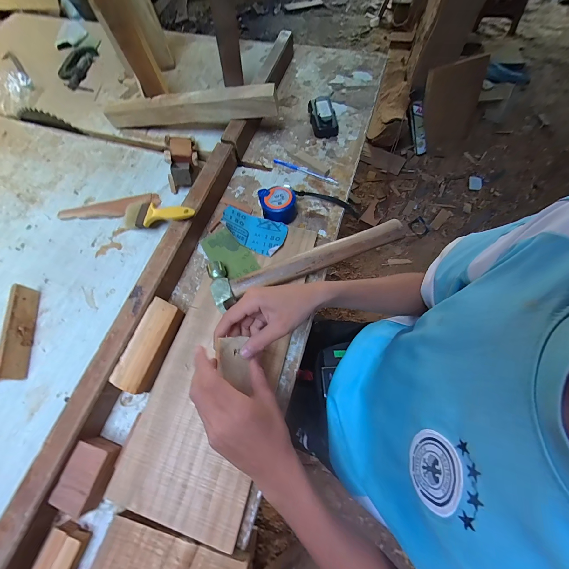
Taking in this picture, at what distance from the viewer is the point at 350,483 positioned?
0.327 meters

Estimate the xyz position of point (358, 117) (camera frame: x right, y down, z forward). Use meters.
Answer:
(0.163, -0.365, 0.554)

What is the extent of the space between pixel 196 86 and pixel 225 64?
152 mm

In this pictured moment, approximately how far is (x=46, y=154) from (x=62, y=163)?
0.186ft

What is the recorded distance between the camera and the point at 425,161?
1.446 metres

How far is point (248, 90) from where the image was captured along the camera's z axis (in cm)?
47.4

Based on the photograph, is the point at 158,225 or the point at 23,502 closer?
the point at 23,502

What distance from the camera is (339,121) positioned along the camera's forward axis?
1.806 ft

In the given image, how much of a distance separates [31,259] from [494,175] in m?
1.952

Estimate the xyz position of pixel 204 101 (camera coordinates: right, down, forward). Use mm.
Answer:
(-157, -356, 494)

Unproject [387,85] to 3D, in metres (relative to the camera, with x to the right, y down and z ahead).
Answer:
(0.592, -1.143, 1.456)

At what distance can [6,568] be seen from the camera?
262 millimetres

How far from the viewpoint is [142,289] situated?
37.3cm

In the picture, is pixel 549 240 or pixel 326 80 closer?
pixel 549 240

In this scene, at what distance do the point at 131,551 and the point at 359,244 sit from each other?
0.470 metres

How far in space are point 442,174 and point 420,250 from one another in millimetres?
495

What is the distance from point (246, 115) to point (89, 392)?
20.87 inches

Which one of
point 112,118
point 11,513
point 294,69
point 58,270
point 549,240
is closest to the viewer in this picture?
point 549,240

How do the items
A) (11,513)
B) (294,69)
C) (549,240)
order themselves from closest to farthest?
(549,240), (11,513), (294,69)

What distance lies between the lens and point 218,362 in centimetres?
27.0

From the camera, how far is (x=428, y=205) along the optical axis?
1327mm

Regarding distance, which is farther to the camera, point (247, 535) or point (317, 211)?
point (317, 211)

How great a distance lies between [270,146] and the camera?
539 millimetres
